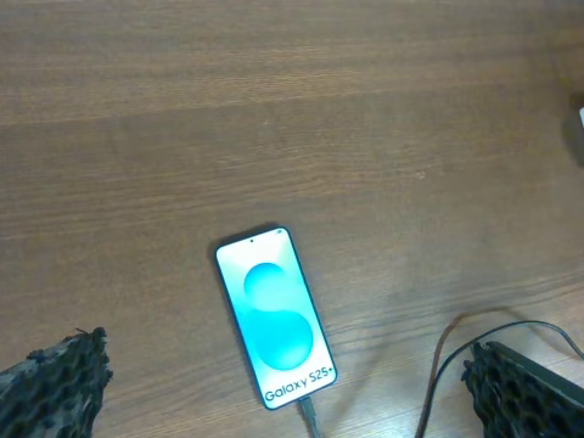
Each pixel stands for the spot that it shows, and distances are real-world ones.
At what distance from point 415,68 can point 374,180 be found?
15.4 centimetres

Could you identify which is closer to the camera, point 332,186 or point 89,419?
point 89,419

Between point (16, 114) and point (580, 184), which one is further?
point (580, 184)

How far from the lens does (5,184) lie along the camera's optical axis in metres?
0.34

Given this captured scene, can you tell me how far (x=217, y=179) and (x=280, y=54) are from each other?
0.515 feet

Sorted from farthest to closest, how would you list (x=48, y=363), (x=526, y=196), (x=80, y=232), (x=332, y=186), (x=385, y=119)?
(x=526, y=196)
(x=385, y=119)
(x=332, y=186)
(x=80, y=232)
(x=48, y=363)

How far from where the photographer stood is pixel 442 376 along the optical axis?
414 mm

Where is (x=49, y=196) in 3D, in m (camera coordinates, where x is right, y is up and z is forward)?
(-0.214, 0.020, 0.348)

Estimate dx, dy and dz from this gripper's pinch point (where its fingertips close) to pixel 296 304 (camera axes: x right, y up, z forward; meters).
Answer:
(0.004, -0.048, 0.282)

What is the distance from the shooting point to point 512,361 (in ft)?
0.27

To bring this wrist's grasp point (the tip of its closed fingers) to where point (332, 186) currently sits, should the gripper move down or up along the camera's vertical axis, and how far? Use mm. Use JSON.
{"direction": "up", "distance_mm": 68}

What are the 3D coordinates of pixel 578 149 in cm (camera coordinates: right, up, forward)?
(37.9, 9.3, 51.5)

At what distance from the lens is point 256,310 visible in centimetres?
36.8

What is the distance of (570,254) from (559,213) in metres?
0.05

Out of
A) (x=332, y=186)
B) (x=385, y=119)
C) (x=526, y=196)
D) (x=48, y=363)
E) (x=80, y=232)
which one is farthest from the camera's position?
(x=526, y=196)

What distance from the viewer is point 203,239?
0.38m

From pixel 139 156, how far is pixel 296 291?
196 millimetres

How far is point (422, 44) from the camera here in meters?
0.48

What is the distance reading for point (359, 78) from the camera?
44.7 cm

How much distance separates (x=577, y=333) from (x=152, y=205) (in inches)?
19.92

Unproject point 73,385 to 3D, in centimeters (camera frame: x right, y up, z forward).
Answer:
(-4.6, -3.5, 8.2)

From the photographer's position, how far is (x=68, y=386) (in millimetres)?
81

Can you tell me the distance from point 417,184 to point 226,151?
8.44 inches

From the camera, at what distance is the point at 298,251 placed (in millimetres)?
396

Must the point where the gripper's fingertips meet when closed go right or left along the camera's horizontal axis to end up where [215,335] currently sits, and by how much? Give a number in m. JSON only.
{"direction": "left", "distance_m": 0.070}

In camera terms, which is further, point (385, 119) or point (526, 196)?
point (526, 196)

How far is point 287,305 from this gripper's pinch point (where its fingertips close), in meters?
0.28
